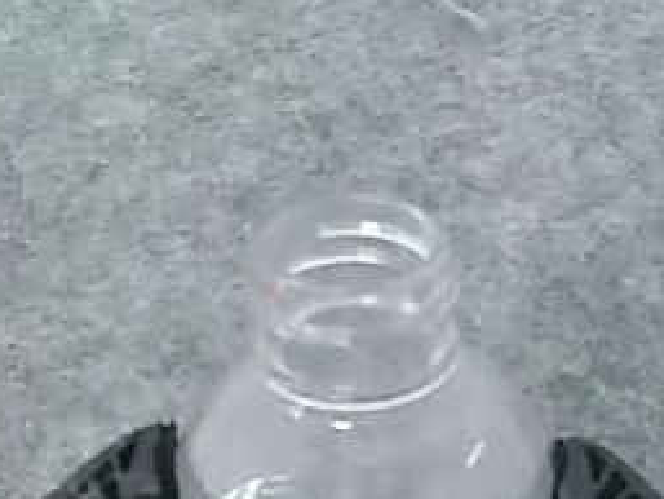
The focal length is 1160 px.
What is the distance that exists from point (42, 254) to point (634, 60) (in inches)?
7.74

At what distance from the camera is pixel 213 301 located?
32.9 cm

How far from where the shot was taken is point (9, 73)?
1.286 feet

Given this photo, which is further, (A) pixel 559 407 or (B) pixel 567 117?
(B) pixel 567 117

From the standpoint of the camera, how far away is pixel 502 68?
38.1cm

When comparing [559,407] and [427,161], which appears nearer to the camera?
[559,407]

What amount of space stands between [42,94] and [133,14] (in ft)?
0.15

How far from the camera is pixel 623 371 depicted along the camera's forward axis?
308 millimetres

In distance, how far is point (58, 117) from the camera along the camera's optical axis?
0.38 metres

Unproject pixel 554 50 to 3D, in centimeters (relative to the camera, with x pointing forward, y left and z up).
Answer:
(38.4, -7.4, 6.6)

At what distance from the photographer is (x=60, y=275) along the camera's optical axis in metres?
0.34

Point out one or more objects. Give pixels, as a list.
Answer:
- open bottle (357,334)

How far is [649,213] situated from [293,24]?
138 millimetres

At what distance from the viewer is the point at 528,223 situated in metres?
0.34

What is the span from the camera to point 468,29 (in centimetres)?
39.2

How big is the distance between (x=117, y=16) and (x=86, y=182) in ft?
0.24

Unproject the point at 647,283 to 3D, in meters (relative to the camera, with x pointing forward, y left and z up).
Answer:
(0.325, -0.089, -0.009)
